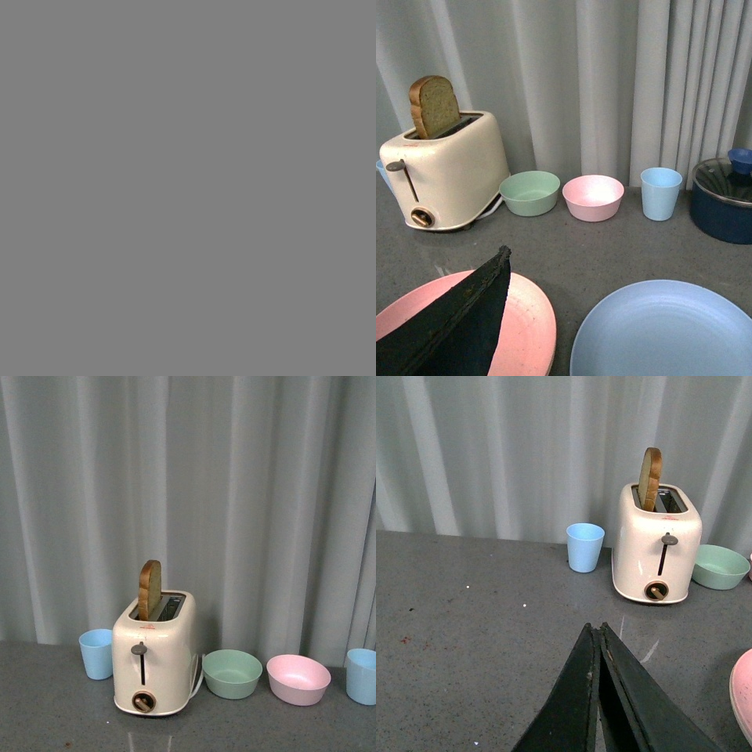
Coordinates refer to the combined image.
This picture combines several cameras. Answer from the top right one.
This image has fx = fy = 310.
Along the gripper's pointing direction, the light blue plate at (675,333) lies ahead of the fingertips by 17cm.
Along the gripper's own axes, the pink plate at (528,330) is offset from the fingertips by 11cm to the left, 26cm down and 16cm forward.
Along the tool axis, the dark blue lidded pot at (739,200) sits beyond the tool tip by 34cm.
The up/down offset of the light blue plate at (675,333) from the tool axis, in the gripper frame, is 27cm down.
